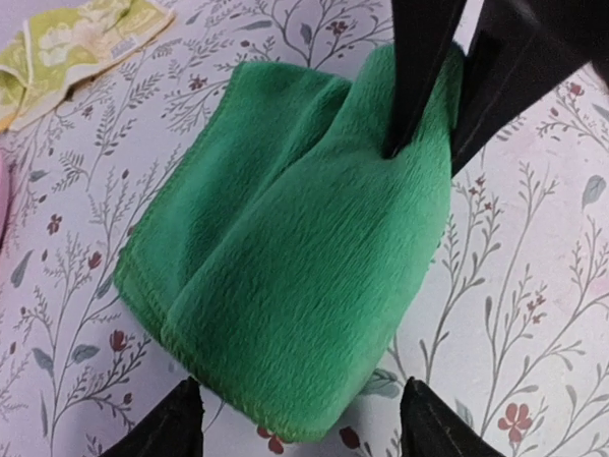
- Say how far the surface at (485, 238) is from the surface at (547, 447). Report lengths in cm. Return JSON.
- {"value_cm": 9}
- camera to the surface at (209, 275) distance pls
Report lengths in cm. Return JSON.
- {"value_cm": 10}
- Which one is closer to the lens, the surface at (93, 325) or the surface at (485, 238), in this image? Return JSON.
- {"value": "surface at (485, 238)"}
